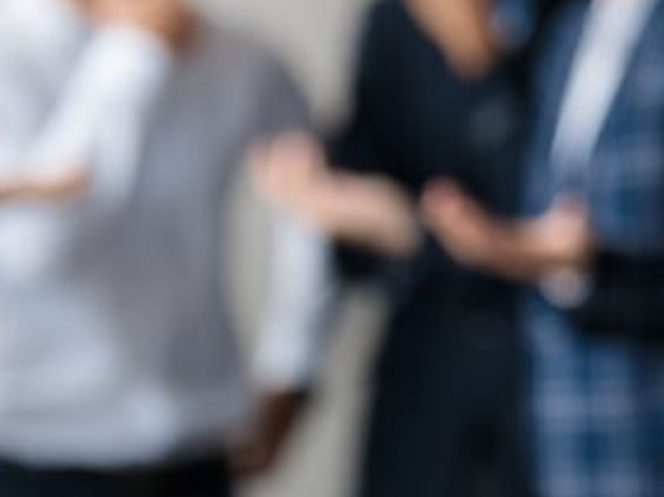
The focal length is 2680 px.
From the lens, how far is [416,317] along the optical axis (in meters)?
3.92

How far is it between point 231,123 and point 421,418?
0.51m

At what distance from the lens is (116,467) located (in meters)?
3.70

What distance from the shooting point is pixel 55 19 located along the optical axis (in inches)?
151

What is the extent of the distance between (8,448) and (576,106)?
0.92 metres

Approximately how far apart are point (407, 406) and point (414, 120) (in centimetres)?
43

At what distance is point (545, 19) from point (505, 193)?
0.90ft

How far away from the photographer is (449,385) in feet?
12.6

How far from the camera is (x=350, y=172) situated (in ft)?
13.3

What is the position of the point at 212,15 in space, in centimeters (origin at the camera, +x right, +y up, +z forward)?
(-18, 36, 409)

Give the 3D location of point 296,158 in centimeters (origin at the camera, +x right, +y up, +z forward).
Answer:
(-5, 12, 365)

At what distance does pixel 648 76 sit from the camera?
3.40 meters

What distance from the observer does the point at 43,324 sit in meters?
3.74

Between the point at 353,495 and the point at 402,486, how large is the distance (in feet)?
0.50

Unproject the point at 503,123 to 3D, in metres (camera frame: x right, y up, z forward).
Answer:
(0.25, 0.18, 3.89)

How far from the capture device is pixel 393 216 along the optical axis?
363 centimetres

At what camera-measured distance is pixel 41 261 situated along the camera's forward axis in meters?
3.70

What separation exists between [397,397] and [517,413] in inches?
8.5
